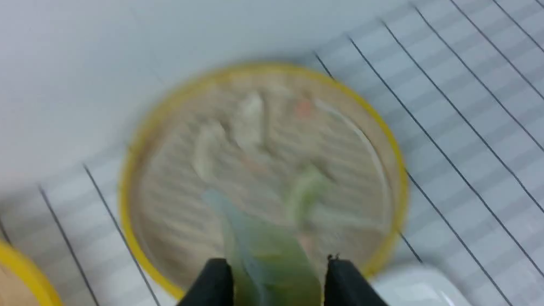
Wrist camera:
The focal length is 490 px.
Q1. What's the 3D distance the translucent green dumpling located at column 272, row 297 to the surface at column 4, row 238? Measure in centimetres.
A1. 42.9

Q2. What's the distance to the steamer basket located at column 396, row 157 from the camera position? Measure in centimetres.
A2. 44.9

Q3. Which is closer: the translucent green dumpling located at column 272, row 297, the surface at column 26, row 301?
A3. translucent green dumpling located at column 272, row 297

Q4. Which is nearer in depth, the surface at column 266, row 66 or the surface at column 128, row 77?
A4. surface at column 128, row 77

Q5. Depth-wise, which is further back, the surface at column 401, row 256 or the surface at column 57, row 109?
A5. surface at column 401, row 256

